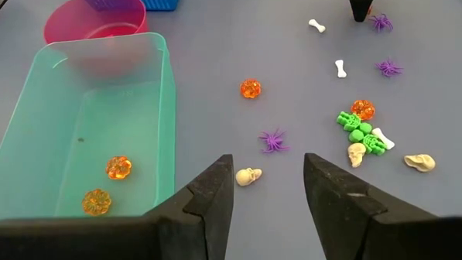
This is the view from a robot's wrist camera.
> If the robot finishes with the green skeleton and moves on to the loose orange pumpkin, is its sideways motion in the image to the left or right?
left
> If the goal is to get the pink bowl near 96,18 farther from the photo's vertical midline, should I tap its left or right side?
right
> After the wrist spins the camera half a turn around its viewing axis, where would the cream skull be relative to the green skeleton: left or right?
right
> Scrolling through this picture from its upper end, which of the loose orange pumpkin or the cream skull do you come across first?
the loose orange pumpkin
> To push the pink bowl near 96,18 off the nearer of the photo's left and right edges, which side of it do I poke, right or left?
right
